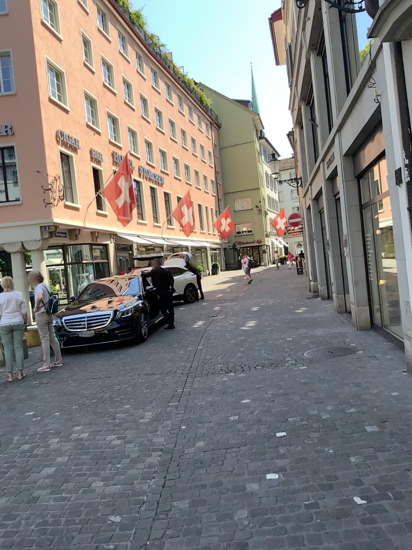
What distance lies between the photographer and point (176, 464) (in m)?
3.46

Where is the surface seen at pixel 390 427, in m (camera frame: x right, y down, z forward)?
(1.47, 1.23, 3.68)

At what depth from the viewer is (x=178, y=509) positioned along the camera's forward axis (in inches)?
111

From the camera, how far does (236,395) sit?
4965mm

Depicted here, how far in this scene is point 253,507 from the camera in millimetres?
2723

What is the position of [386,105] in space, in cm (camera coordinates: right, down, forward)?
(177, -166, 453)

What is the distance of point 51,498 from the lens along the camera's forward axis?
3.10 metres

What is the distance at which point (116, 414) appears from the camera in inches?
187

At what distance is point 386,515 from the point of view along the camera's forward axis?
8.08 ft

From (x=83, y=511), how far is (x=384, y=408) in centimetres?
268

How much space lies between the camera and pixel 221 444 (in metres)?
3.72

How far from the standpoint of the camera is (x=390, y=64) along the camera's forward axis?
4.35 m

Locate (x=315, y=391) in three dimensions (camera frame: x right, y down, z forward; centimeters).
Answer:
(114, 123, 481)

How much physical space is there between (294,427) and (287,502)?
1221 millimetres
